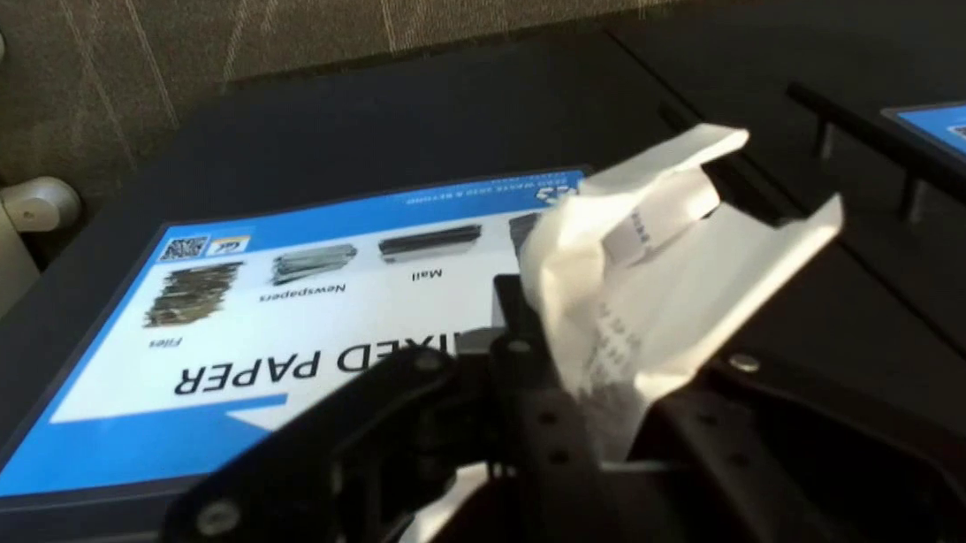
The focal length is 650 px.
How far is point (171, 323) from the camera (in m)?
0.351
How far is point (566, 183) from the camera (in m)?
0.416
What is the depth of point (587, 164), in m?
0.435
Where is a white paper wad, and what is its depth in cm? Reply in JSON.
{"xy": [650, 274], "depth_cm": 13.4}
